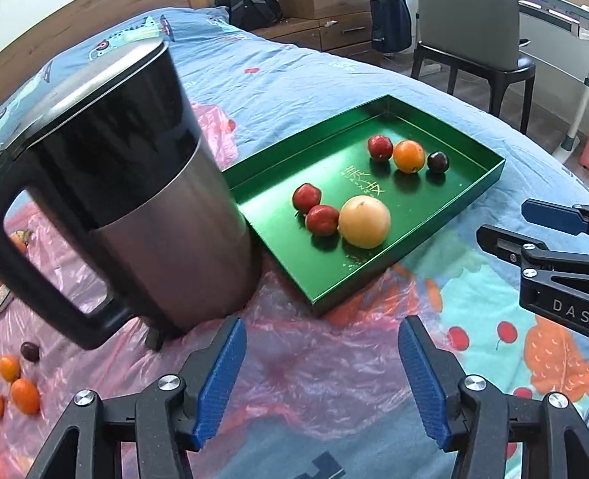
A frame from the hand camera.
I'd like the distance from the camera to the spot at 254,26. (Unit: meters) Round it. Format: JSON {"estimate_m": 1.36}
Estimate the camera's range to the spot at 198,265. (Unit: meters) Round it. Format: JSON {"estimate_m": 0.23}
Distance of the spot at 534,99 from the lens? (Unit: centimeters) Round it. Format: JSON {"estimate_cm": 117}
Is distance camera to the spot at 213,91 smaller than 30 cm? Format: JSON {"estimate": false}
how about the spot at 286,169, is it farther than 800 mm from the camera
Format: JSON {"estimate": false}
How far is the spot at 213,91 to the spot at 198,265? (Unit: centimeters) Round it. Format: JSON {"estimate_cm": 56}
